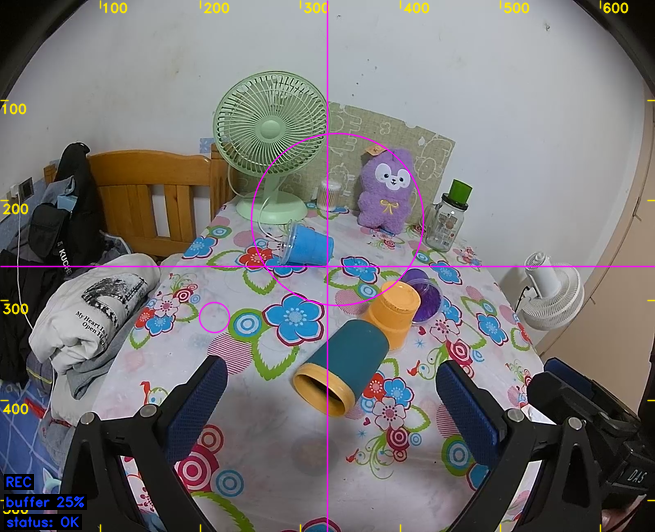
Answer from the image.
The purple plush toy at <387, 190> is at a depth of 22.1 inches.
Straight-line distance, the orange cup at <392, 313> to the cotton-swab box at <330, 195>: 16.9 inches.
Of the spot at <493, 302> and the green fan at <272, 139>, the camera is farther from the spot at <493, 302>.
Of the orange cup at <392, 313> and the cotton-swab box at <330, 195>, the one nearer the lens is the orange cup.
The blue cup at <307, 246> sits 15.8 inches from the camera.
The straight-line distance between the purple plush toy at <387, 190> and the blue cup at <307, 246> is 11.2 inches.
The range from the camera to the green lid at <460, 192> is 20.2 inches.
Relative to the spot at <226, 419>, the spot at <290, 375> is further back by 2.4 inches.
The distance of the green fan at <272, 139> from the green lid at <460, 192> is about 17.0 inches.
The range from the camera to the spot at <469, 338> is 14.8 inches.
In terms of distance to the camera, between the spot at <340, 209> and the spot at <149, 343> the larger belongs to the spot at <340, 209>.
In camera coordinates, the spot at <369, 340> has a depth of 10.7 inches.
